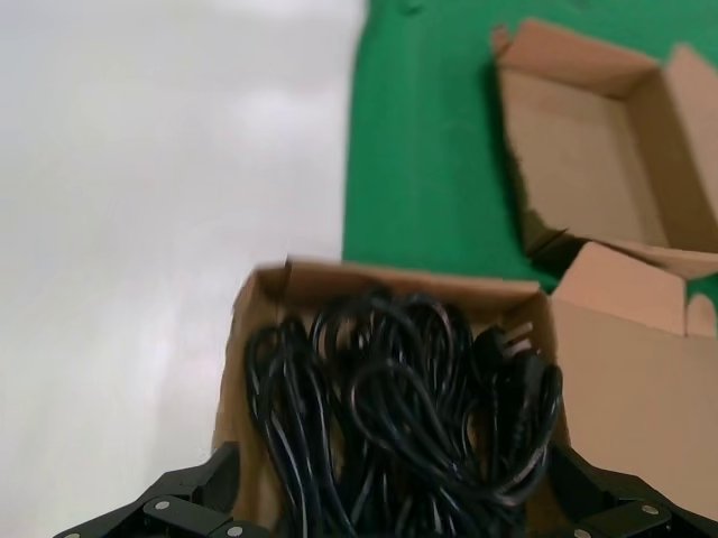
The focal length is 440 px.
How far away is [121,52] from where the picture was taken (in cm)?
36.3

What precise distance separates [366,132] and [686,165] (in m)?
0.325

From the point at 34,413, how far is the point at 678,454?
43.0cm

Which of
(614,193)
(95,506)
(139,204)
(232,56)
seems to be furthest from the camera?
(614,193)

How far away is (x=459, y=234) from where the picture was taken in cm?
37.3

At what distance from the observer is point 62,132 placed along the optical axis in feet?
1.050

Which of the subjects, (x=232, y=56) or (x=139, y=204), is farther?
(x=232, y=56)

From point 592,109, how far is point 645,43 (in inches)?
7.64

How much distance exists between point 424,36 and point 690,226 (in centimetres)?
32.9

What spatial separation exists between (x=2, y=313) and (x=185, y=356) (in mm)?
110

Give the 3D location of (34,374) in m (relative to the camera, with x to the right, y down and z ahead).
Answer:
(-0.193, 0.061, 0.256)

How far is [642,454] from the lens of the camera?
303mm

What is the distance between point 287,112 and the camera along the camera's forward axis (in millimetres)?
386

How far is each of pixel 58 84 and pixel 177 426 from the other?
10.91 inches

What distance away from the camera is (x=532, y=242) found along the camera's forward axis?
362mm

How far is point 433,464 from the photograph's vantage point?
0.225 m

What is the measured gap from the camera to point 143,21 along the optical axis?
38.2 centimetres

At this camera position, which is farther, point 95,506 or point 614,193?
point 614,193

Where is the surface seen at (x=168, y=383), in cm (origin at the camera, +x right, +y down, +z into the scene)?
(-12.1, 7.0, 27.4)

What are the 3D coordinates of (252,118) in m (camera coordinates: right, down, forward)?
(-0.092, -0.131, 0.373)

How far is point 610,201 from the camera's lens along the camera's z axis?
1.468 feet

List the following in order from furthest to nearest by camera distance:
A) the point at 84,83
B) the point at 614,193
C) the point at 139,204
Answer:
the point at 614,193 → the point at 84,83 → the point at 139,204
